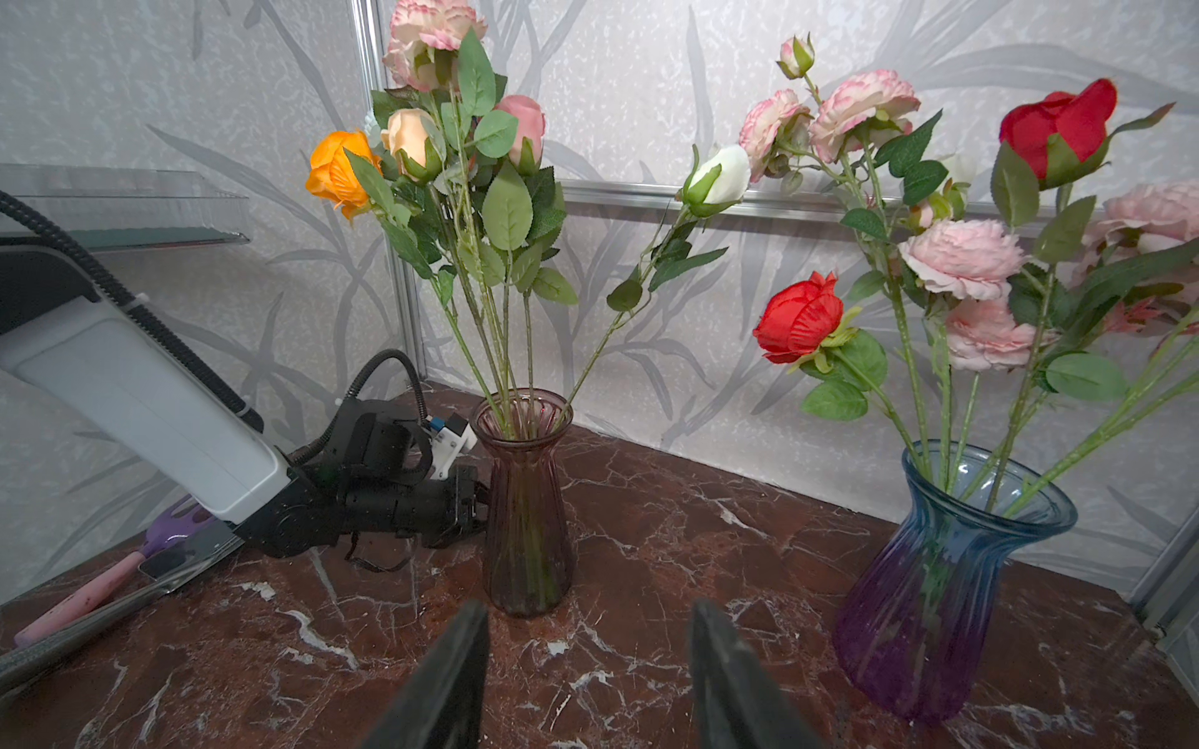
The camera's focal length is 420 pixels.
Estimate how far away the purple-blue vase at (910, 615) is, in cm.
36.0
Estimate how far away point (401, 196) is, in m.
0.336
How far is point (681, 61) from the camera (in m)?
0.555
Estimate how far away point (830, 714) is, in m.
0.380
